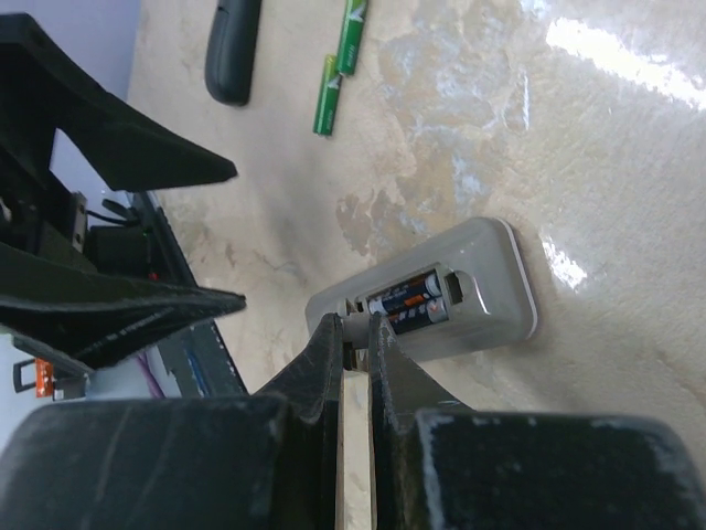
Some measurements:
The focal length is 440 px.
Question: From the camera's point of view, which is nearer: pixel <29, 195> or pixel <77, 57>?
Answer: Pixel <29, 195>.

Question: Compute the depth of pixel <226, 28> in camera coordinates.
Answer: ~313 millimetres.

Question: What distance separates pixel <38, 348> from pixel <177, 261>?
Answer: ~288 millimetres.

Question: Need depth of pixel <177, 261> from the camera.
Answer: ~455 millimetres.

Question: How far away does pixel <38, 348> sit from the point where this was shot?
Answer: ~176 millimetres.

